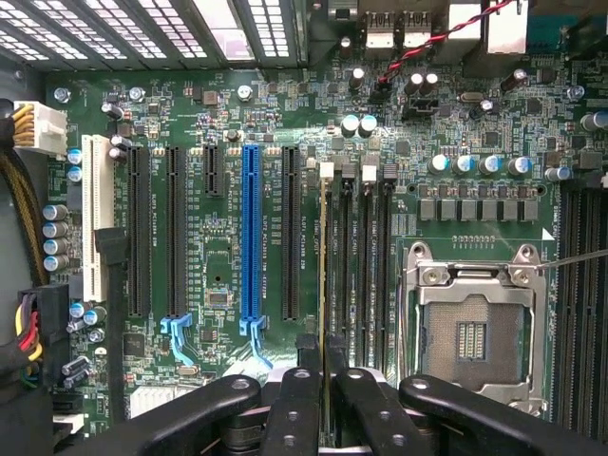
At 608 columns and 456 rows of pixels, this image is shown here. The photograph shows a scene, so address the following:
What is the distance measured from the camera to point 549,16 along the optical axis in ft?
0.574

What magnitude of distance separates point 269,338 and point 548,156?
17.4 cm

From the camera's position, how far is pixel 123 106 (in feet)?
0.662

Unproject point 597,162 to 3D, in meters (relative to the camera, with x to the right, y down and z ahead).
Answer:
(0.148, -0.035, 0.186)

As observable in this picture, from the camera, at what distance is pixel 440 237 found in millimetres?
196

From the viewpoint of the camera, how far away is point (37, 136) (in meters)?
0.180

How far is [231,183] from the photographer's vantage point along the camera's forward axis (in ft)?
0.658

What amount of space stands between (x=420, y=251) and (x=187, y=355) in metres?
0.139

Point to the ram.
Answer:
[322,264]

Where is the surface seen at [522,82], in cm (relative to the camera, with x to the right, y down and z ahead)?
(11.2, -7.7, 18.9)

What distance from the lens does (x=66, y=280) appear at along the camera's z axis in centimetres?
20.6

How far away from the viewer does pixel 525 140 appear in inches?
7.57

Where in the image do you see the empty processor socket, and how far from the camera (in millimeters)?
[471,332], 196 millimeters

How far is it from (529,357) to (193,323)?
0.178 meters

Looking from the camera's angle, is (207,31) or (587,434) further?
(587,434)

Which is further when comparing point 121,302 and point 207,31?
point 121,302

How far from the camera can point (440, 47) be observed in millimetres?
177

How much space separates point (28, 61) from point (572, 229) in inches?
11.49
